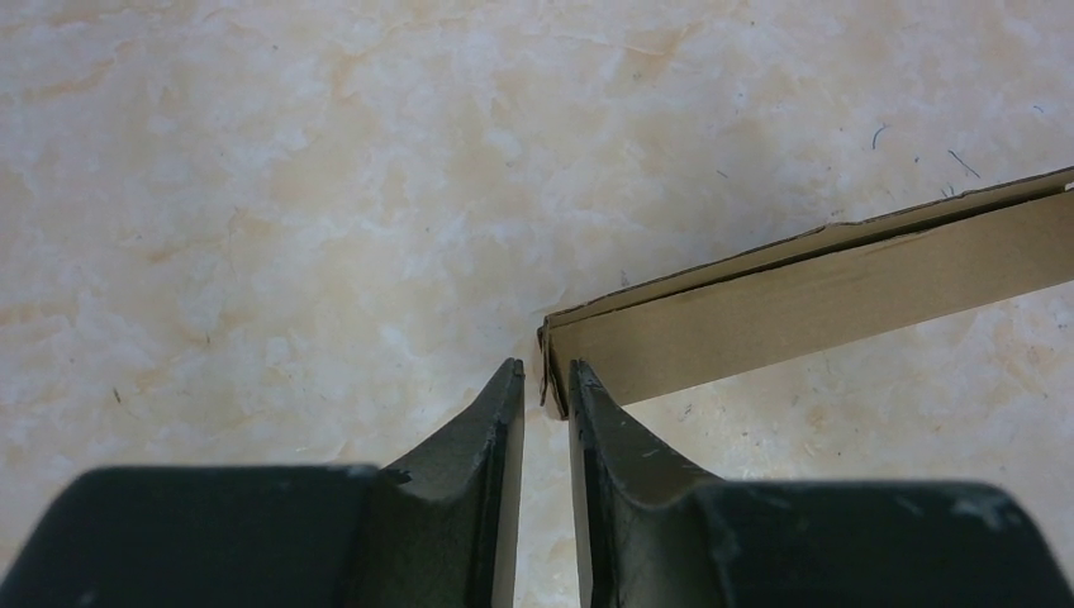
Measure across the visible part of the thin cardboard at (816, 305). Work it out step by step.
Real size: about 3.8 cm
Edges: (797, 238), (828, 347)
Size in the image = sqrt((828 - 797)^2 + (347 - 238)^2) = 113 px
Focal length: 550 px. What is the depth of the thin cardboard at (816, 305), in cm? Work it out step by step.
Depth = focal length * real size / size in the image = 550 * 3.8 / 113 = 18.5 cm
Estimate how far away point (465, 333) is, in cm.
30.9
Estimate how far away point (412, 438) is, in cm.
29.7
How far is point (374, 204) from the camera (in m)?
0.325
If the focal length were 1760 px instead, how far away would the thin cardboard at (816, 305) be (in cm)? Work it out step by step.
Depth = focal length * real size / size in the image = 1760 * 3.8 / 113 = 59.2 cm
